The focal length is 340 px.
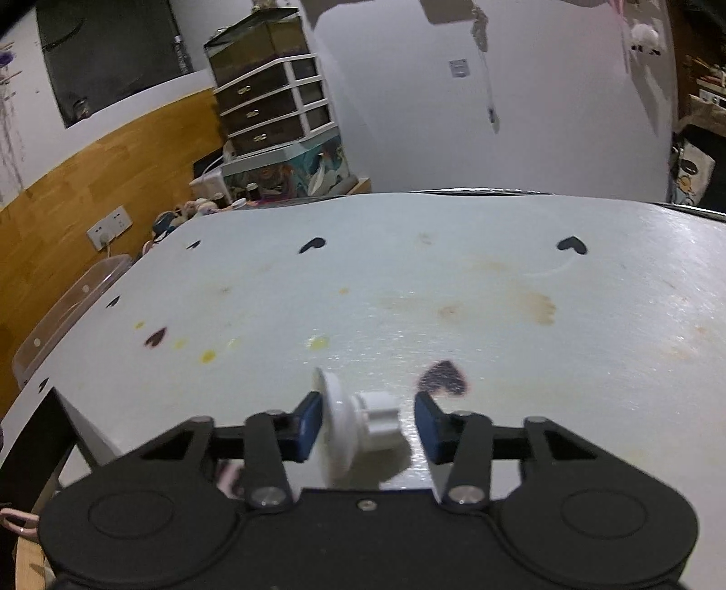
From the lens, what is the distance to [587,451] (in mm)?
64

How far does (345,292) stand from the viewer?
10.82 inches

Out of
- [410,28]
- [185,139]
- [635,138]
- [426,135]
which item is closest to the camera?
[635,138]

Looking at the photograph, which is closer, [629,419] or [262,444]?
[262,444]

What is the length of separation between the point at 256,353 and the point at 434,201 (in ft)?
0.824

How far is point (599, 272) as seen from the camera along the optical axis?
0.215 m

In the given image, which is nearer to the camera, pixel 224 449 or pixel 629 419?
pixel 224 449

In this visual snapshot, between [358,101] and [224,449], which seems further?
[358,101]

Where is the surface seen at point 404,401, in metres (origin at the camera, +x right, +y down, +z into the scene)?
(0.019, 0.048, 0.184)

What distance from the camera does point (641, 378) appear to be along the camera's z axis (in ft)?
0.476

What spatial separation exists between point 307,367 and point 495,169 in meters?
0.991

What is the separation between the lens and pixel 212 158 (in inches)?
46.67

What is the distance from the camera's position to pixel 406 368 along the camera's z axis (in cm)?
20.2

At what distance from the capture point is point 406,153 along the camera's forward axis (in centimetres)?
105.7

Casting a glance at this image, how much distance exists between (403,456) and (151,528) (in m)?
0.136

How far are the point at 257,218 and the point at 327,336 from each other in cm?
31.1

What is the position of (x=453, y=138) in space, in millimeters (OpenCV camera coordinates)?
(264, -564, 954)

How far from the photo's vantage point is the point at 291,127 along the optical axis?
3.039 ft

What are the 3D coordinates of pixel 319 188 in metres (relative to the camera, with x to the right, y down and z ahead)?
(-0.169, -0.420, 1.057)

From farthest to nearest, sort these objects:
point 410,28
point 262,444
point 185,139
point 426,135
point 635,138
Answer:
1. point 185,139
2. point 426,135
3. point 410,28
4. point 635,138
5. point 262,444

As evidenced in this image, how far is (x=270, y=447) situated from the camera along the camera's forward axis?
73 mm

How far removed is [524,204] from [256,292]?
11.17 inches

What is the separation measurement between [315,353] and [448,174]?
39.19 inches
